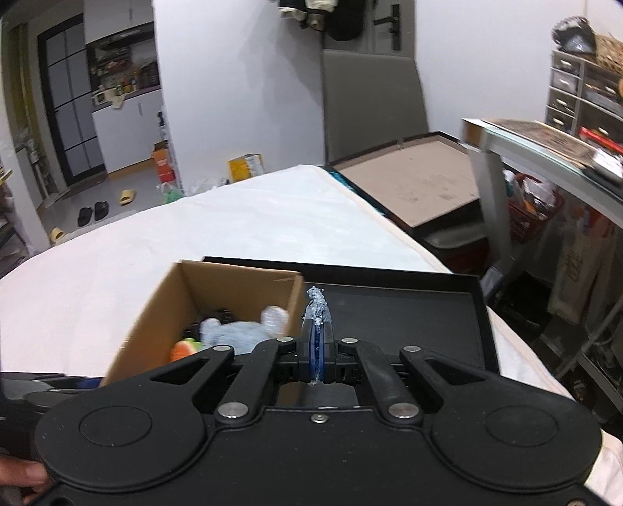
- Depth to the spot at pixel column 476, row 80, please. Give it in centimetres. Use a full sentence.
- The camera sees the spot at pixel column 476, row 80 at a depth of 66.5 cm.
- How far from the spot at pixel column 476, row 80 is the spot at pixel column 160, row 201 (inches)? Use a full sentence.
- Measured in 3D, the distance from the spot at pixel column 160, row 201 to the spot at pixel column 476, row 80 is 73.7 in.
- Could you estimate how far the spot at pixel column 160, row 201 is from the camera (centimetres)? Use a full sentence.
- From the lens, the spot at pixel column 160, row 201 is about 172.2 cm away.
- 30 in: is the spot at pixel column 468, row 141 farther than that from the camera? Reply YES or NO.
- NO.
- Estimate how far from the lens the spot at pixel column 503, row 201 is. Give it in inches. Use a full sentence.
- The spot at pixel column 503, row 201 sits 16.9 in from the camera.
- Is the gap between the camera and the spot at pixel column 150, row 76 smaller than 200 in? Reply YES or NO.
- YES.
